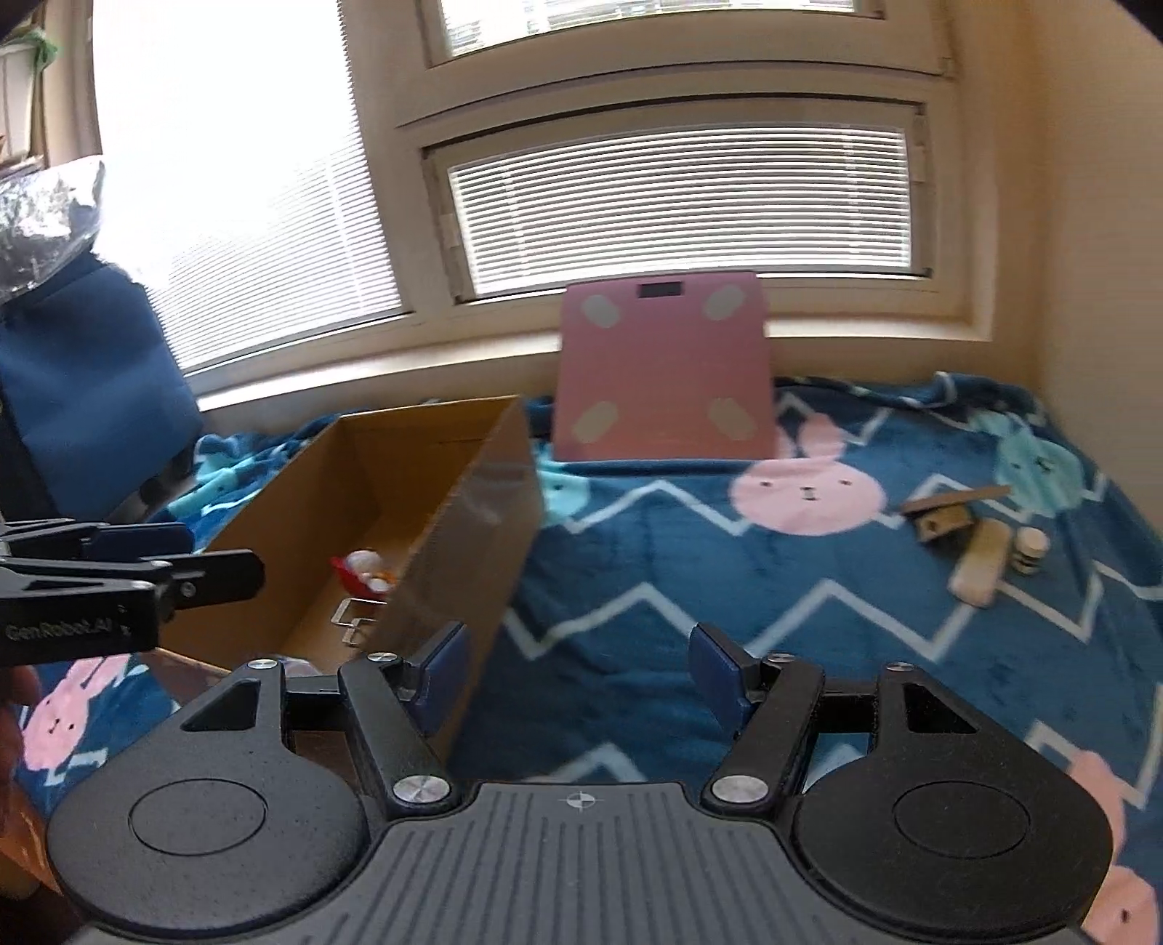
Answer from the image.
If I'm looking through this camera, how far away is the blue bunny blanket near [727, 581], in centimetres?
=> 42.8cm.
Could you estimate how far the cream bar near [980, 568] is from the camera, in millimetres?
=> 358mm.
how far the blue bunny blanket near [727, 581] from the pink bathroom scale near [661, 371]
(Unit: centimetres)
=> 29.6cm.
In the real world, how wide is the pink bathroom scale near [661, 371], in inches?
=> 10.1in.
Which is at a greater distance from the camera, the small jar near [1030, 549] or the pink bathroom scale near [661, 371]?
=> The pink bathroom scale.
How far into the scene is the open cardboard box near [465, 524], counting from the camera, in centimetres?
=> 37.3cm.
